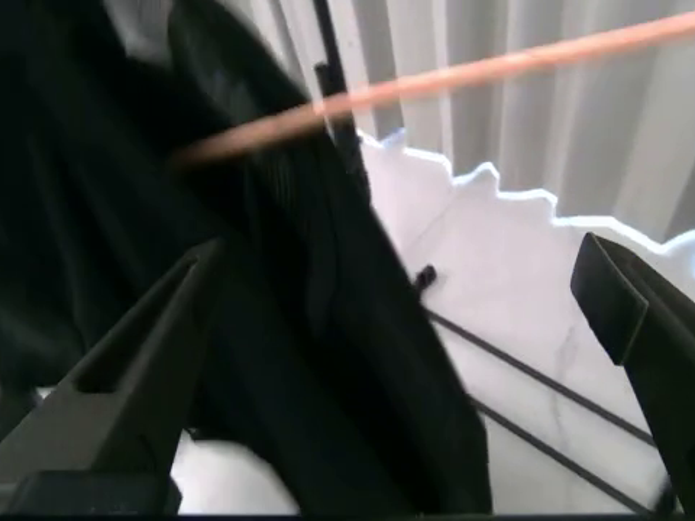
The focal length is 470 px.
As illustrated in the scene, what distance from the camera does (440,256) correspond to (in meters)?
1.39

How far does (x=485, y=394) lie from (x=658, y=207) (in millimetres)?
568

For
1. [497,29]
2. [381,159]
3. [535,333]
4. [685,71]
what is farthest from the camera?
[381,159]

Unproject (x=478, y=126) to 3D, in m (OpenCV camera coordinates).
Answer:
(0.369, -0.378, 1.299)

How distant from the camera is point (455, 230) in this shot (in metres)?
1.43

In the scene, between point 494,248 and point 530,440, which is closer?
point 530,440

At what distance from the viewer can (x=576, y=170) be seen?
1.09 m

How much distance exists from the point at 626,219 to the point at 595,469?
0.56 meters

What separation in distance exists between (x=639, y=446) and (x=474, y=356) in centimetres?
40.0

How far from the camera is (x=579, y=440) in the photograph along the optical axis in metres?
1.00

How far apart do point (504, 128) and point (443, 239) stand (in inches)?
14.61

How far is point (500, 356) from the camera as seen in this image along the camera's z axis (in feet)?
3.81

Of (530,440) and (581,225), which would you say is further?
(581,225)

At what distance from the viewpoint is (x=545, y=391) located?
1.08 m

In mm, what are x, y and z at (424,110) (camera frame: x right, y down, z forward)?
(236, -457, 1414)

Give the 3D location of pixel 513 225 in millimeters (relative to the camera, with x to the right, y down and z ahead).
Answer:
(497, -107, 1381)

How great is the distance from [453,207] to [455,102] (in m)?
0.35

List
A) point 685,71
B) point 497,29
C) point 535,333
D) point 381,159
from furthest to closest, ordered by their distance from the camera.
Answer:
point 381,159, point 535,333, point 497,29, point 685,71

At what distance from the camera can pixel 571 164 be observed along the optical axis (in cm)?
109.8

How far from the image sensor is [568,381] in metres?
1.08

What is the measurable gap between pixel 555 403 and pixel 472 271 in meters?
0.42

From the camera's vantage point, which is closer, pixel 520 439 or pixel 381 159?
pixel 520 439

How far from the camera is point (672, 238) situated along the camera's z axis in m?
1.01
